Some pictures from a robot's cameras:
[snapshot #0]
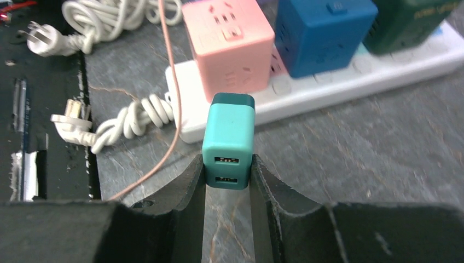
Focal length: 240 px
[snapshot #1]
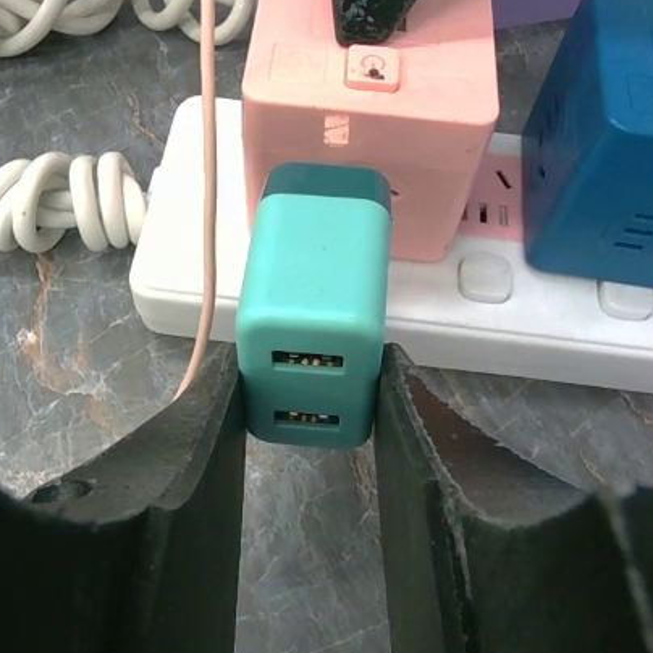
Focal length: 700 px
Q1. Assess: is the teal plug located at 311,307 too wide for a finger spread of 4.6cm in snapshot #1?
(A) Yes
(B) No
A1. B

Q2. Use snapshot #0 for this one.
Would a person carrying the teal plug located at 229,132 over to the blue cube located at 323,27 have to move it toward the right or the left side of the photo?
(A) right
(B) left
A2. A

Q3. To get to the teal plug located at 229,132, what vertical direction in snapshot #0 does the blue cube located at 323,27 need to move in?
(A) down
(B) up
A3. A

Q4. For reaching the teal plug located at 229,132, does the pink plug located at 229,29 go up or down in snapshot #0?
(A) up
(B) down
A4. B

